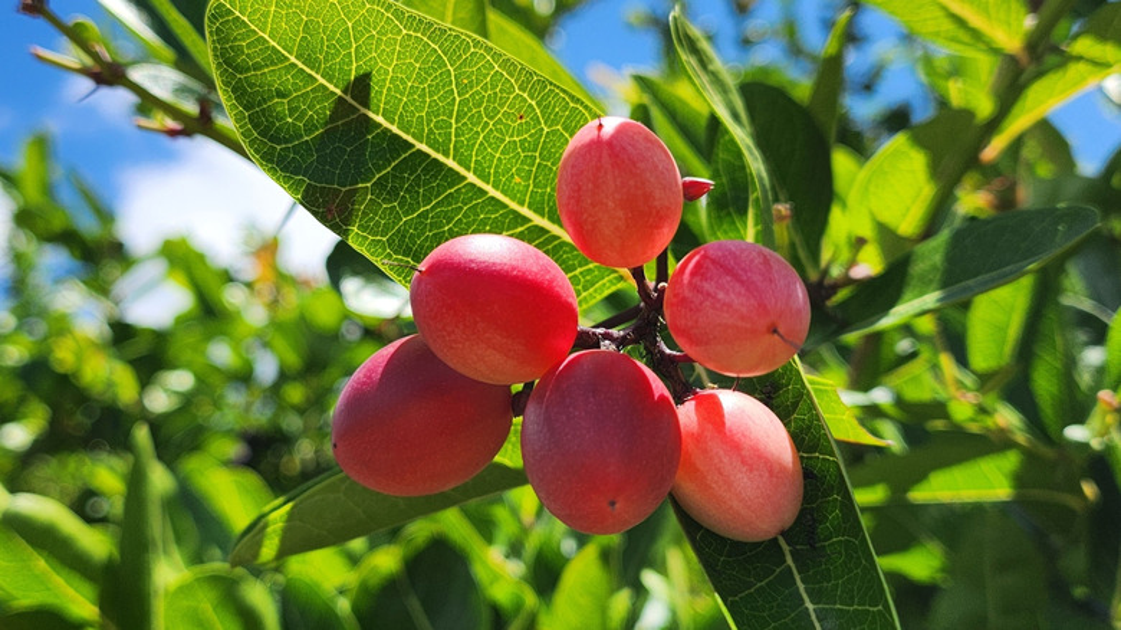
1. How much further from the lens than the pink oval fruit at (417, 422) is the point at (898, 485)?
Around 92 mm
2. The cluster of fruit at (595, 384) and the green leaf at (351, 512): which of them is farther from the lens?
The green leaf
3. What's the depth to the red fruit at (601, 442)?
Around 131 mm
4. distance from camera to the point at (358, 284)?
Around 213 mm
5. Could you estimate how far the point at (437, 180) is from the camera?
Around 156 mm
